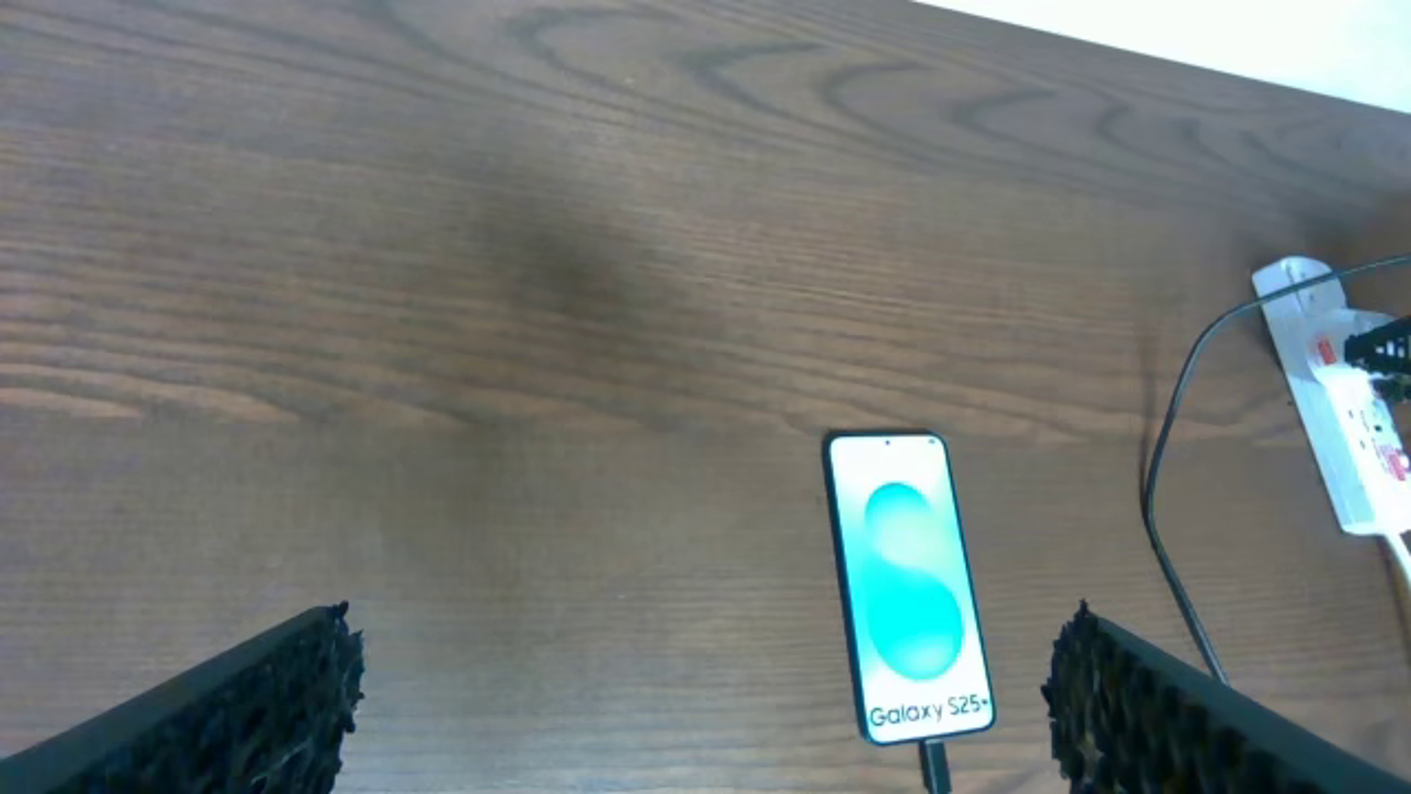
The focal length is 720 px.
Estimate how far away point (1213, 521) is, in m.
0.462
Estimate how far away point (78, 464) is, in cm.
29.4
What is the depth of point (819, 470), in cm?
39.1
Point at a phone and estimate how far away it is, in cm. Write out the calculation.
Position in the image: (922, 691)
Edge pixels: (886, 431), (930, 735)
Span in the image = sqrt((930 - 886)^2 + (735 - 431)^2) = 307 px
Actual span: about 15.6 cm
Depth = focal length * actual span / span in the image = 720 * 15.6 / 307 = 36.6 cm
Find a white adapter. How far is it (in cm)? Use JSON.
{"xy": [1359, 453], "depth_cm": 48.7}
